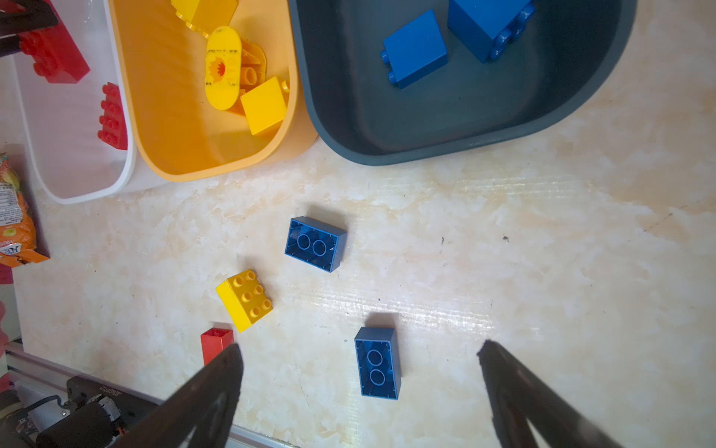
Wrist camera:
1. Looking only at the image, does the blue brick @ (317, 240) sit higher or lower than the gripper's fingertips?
Higher
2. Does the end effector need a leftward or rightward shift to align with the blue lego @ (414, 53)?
right
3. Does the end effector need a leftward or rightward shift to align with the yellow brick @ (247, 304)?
left
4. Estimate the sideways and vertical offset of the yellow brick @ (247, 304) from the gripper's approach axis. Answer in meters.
left 0.109 and down 0.095
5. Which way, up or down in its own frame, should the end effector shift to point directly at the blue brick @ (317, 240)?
down
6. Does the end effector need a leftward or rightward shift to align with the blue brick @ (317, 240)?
left
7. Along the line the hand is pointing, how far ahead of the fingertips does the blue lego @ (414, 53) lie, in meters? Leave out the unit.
0.148
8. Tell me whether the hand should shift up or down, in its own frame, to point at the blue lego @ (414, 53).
up
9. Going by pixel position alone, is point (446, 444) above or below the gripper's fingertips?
Below
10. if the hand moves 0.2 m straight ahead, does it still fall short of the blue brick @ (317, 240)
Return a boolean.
False
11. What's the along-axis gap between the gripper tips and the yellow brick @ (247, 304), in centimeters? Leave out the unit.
12.1
